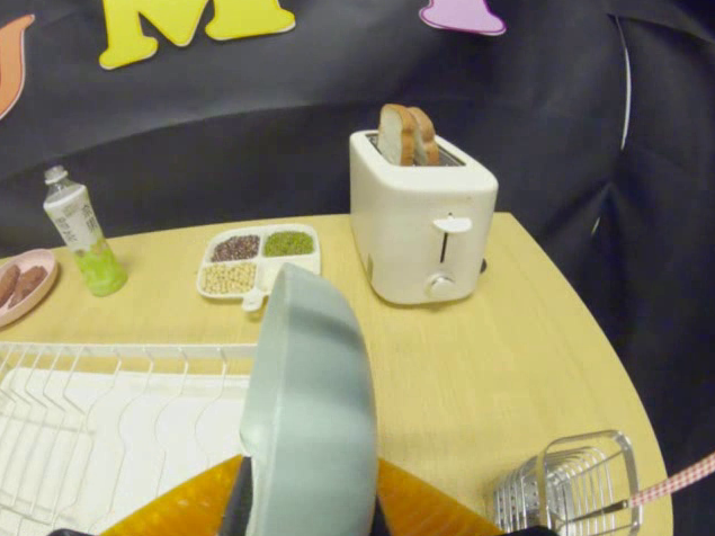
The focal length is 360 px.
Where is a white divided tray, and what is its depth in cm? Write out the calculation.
Position in the image: (267, 264)
Endpoints: (196, 274), (320, 261)
Apparent size = sqrt((320 - 196)^2 + (274 - 261)^2) = 125 px
True size: about 17.2 cm
Distance from the camera = focal length * true size / apparent size = 360 * 17.2 / 125 = 49.5 cm
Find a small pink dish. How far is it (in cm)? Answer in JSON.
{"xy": [37, 258], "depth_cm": 57.5}
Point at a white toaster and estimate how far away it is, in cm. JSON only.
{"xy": [422, 207], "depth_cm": 31.3}
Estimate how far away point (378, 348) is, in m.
0.37
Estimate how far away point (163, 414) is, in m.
0.32
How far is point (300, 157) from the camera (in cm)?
60.0
